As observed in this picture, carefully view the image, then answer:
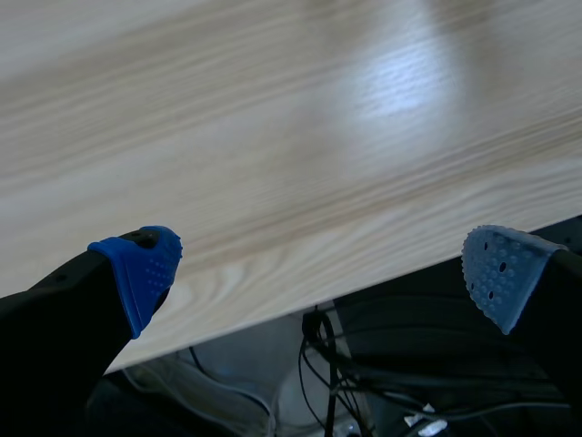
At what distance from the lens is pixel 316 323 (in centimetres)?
48.4

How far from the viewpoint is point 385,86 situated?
208 millimetres

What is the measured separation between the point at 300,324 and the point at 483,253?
2.708ft

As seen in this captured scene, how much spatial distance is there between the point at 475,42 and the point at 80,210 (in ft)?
0.84

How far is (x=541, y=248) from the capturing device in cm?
8.0

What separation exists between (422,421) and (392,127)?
0.31 m

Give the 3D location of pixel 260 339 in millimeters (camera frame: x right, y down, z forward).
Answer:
(-83, 283, 895)

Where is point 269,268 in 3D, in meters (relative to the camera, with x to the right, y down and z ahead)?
(-0.013, 0.023, 0.200)

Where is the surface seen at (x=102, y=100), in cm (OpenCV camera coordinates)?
(-12.1, -8.0, 22.5)

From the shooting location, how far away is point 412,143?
0.662ft

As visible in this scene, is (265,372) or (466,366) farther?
(265,372)

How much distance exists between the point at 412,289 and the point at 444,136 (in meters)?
0.24

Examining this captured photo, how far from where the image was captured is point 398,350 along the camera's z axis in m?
0.40

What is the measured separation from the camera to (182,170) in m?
0.21

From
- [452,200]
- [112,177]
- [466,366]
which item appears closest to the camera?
[452,200]

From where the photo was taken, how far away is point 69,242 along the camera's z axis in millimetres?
214

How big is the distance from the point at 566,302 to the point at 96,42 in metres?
0.28

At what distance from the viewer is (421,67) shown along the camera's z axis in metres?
0.21

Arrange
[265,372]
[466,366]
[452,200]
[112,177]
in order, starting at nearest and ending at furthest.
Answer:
[452,200] < [112,177] < [466,366] < [265,372]

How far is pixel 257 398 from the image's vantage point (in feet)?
2.84

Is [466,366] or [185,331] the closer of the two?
[185,331]

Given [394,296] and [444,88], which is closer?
[444,88]

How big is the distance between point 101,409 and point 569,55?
1.00 meters
